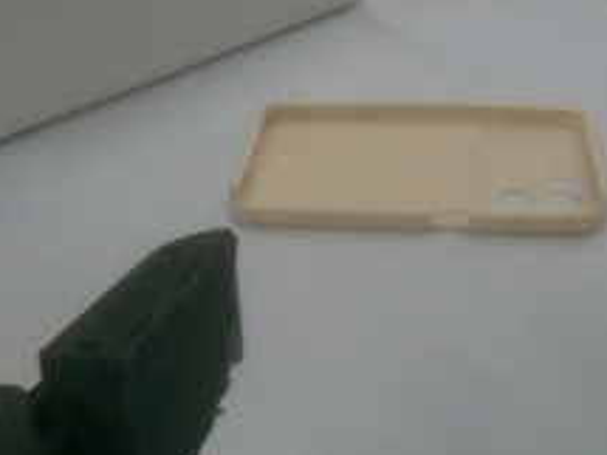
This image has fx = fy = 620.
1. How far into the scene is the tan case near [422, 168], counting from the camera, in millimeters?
289 millimeters
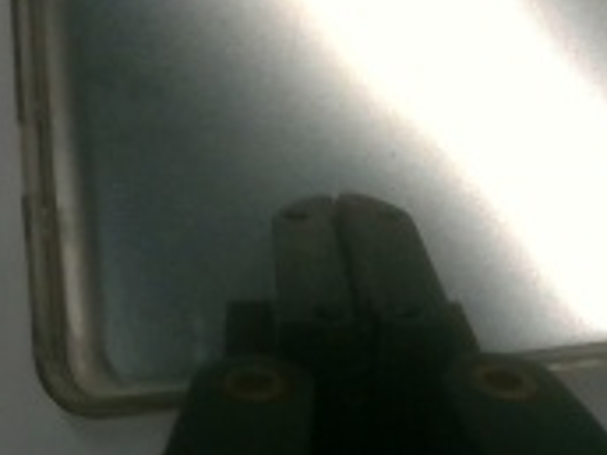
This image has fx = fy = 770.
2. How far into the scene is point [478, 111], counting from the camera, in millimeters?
123 millimeters
